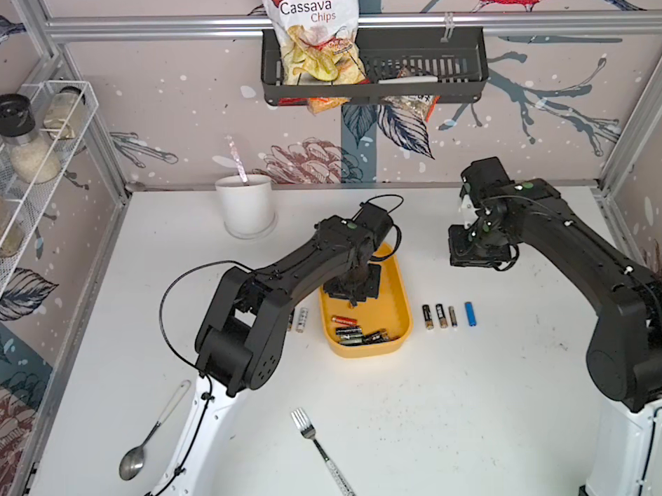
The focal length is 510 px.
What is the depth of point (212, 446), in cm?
62.7
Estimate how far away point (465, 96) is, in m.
0.938
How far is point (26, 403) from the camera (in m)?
0.912
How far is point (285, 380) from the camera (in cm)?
92.5
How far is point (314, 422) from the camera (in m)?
0.877
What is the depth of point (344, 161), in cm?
124.2
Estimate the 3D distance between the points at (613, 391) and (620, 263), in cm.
14.0
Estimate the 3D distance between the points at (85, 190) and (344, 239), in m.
0.698
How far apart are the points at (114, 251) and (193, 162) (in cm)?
27.8
